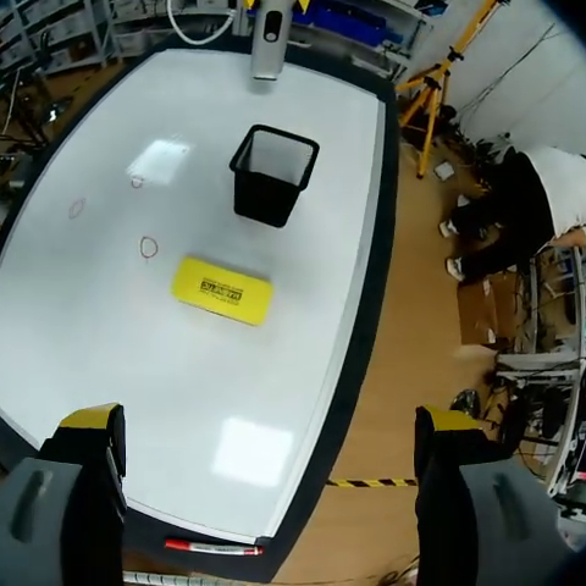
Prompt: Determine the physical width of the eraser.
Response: Maybe 50 mm.

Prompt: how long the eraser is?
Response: Approximately 110 mm.

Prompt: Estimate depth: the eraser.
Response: Its depth is about 275 mm.

